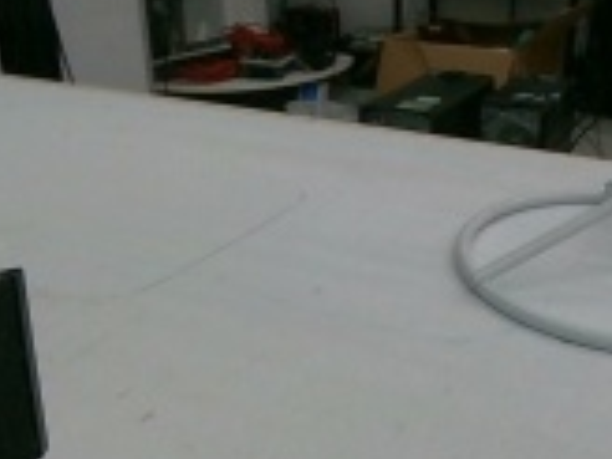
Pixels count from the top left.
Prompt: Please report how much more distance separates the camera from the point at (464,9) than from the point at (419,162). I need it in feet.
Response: 9.7 feet

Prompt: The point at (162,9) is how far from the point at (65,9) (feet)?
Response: 2.8 feet

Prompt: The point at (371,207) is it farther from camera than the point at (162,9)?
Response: no

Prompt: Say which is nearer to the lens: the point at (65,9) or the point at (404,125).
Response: the point at (404,125)

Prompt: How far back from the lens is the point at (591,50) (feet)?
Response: 9.2 feet

